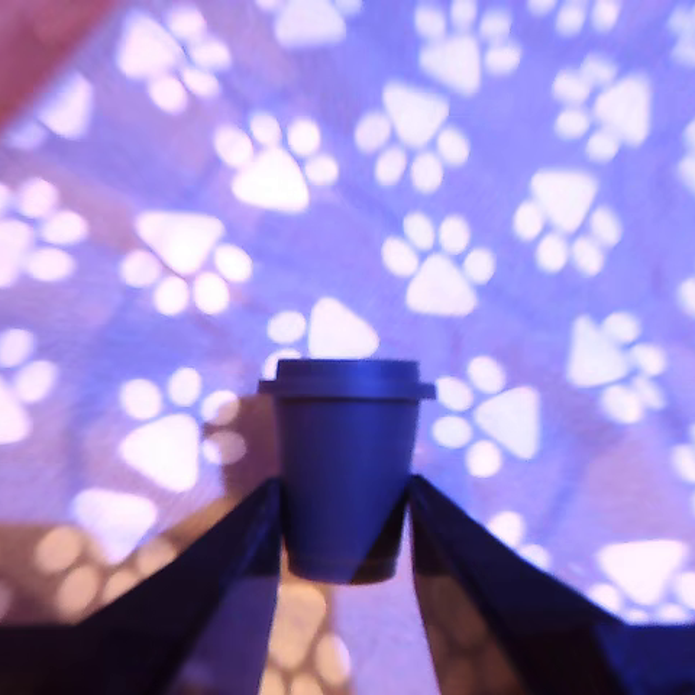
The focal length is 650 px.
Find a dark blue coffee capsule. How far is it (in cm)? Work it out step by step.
Pixel: (343, 464)
Endpoints: (347, 359), (347, 582)
Apparent size = 582 - 359 = 223 px
Real size ≈ 4.1 cm
Distance = focal length * real size / apparent size = 650 * 4.1 / 223 = 12.0 cm
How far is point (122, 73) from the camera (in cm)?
18.6
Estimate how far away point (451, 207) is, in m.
0.19
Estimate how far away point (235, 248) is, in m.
0.18
